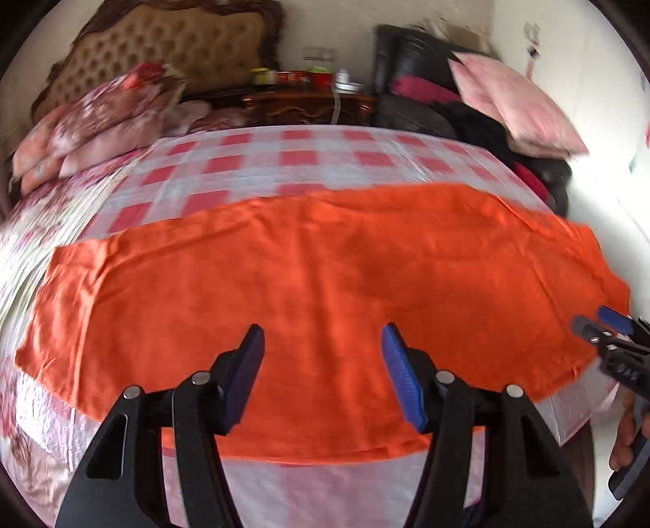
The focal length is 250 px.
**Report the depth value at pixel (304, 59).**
Roughly 1.043 m

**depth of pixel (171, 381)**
Roughly 0.135 m

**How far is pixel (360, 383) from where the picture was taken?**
Roughly 0.144 m

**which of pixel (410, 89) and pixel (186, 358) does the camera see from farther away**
Pixel (410, 89)

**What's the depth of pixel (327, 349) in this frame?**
Roughly 0.155 m

